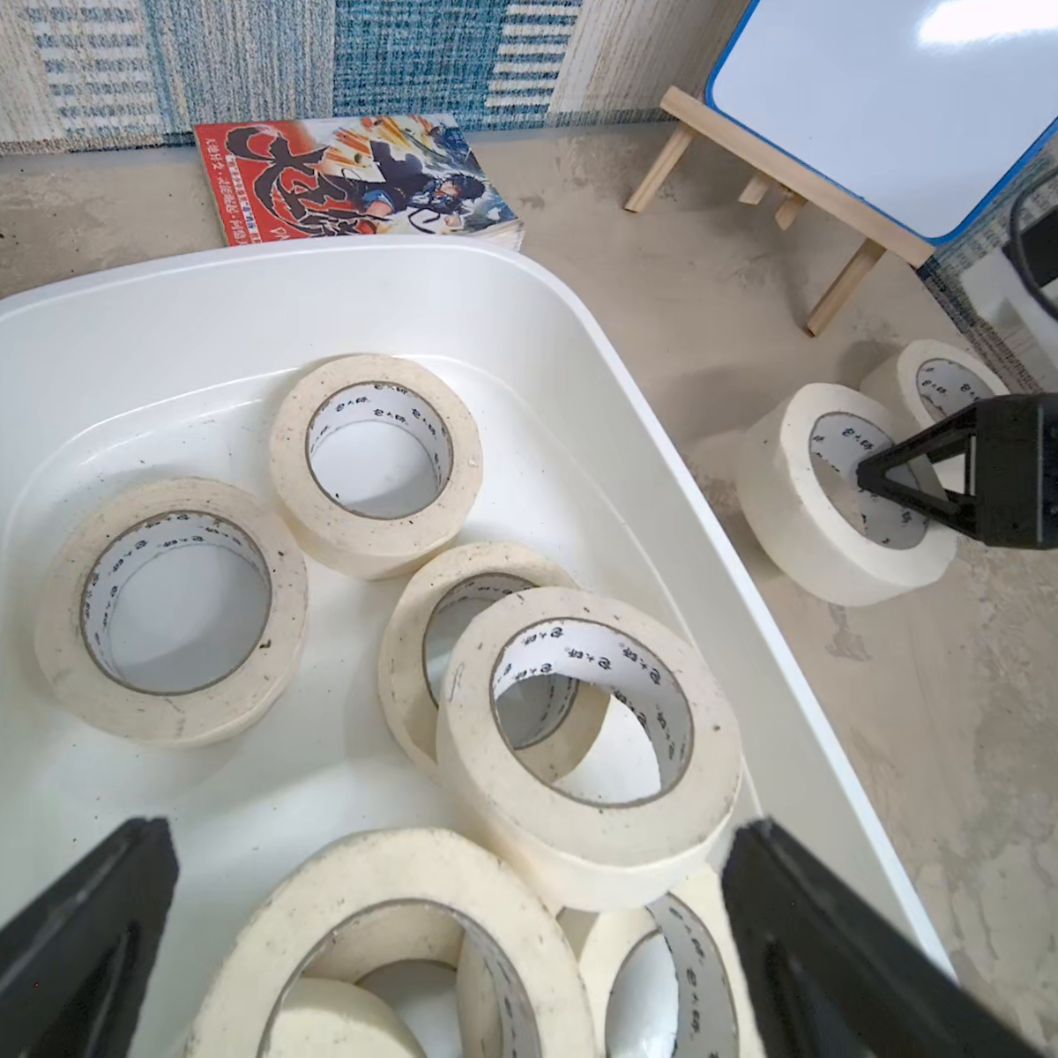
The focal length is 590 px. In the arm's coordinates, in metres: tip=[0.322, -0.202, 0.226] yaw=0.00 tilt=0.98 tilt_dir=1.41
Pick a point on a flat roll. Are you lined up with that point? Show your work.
Flat roll: at (398, 880)
Going straight down, the gripper lands at: (386, 851)
Gap right in the image: about 0.004 m
Gap up in the image: about -0.007 m
Image right, in the arm's axes = (cos(yaw), sin(yaw)) = (cos(0.00), sin(0.00)) = (1.000, 0.000)
Image up, in the arm's axes = (-sin(yaw), cos(yaw)) = (0.000, 1.000)
Move = gap right * image right + gap up * image up = 0.004 * (1.000, 0.000) + (-0.007) * (0.000, 1.000) = (0.004, -0.007) m
Goal = tip + move = (0.322, -0.202) + (0.004, -0.007) = (0.326, -0.209) m
Length of the move = sqrt(0.004^2 + (-0.007)^2) = 0.008 m
Lined up (within 0.02 m)? 0.008 < 0.02, so yes
